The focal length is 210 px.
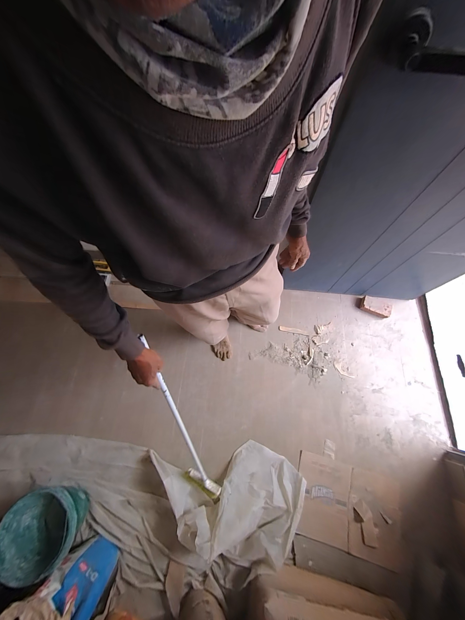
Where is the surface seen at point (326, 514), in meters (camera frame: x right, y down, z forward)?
(0.412, 0.894, 0.914)

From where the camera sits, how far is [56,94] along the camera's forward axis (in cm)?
11.5

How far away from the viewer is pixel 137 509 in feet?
3.023

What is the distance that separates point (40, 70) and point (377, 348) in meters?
1.434

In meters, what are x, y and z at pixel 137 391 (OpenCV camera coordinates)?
(-0.485, 0.416, 1.061)

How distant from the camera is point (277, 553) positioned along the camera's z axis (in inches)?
31.74

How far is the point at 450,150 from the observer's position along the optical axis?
503 mm

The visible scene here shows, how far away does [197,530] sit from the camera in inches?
30.49

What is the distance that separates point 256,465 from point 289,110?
1197 millimetres

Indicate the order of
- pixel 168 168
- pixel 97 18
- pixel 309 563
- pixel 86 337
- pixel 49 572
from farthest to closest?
pixel 86 337 > pixel 309 563 > pixel 49 572 > pixel 168 168 > pixel 97 18

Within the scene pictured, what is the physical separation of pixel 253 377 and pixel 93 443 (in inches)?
33.42

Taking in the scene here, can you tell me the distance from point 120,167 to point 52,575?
1269 mm

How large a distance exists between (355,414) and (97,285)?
4.060 feet

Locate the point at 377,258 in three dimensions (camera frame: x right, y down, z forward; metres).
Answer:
(0.648, -0.230, 0.930)

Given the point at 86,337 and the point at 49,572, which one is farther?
the point at 86,337

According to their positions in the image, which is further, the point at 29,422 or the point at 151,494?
the point at 29,422

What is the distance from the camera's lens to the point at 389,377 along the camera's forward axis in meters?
1.101

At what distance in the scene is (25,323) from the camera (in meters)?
1.221

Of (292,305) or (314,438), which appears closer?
(314,438)

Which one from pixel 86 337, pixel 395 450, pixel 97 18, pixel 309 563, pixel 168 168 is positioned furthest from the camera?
pixel 86 337

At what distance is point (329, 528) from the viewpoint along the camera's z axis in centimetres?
89.1

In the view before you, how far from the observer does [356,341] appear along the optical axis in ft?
3.837

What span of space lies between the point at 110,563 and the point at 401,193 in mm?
1665
